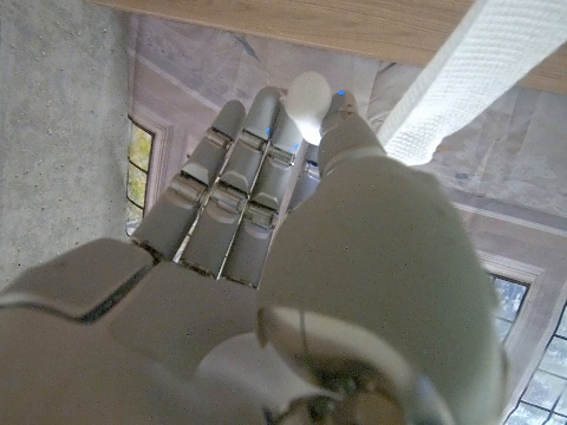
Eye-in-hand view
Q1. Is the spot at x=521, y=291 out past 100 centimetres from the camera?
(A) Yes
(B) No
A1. (B) No

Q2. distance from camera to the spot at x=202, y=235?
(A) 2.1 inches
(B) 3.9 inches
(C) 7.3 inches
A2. (B) 3.9 inches

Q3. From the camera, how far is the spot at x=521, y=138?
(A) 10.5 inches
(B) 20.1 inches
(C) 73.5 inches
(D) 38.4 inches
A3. (B) 20.1 inches

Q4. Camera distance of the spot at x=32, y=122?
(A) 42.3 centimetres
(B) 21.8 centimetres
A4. (A) 42.3 centimetres

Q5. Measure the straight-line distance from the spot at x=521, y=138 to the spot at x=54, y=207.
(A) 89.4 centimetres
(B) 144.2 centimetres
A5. (A) 89.4 centimetres

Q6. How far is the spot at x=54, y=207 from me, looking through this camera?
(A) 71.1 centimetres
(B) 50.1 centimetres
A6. (B) 50.1 centimetres

